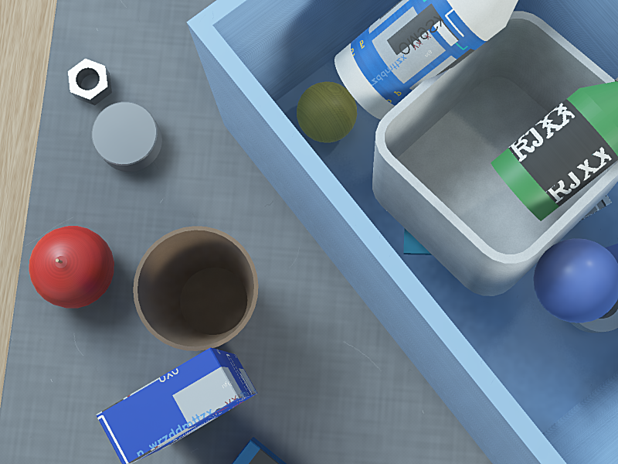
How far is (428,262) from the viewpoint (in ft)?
2.357

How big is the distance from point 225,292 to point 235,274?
0.019 metres

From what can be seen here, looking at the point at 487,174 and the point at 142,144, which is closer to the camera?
the point at 487,174

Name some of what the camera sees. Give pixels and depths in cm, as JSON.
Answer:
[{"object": "ball", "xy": [327, 112], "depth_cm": 69.0}, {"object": "cup", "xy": [195, 288], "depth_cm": 71.5}]

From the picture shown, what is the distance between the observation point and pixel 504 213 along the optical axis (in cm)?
62.1

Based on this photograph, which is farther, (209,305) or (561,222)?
(209,305)

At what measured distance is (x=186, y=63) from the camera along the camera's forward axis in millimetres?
753

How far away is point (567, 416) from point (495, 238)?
0.175 m

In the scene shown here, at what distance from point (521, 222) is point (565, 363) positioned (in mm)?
154

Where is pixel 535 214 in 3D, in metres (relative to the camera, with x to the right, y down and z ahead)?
(0.146, -0.011, 0.547)

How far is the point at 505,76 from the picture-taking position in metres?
0.652

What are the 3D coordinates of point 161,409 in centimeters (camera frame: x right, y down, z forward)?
(-9.3, 11.1, 53.3)

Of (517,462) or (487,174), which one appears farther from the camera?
(487,174)

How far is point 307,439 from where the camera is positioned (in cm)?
69.8

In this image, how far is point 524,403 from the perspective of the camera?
69.8 cm

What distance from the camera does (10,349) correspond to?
71.2cm

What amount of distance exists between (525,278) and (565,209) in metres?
0.110

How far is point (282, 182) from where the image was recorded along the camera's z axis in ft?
2.149
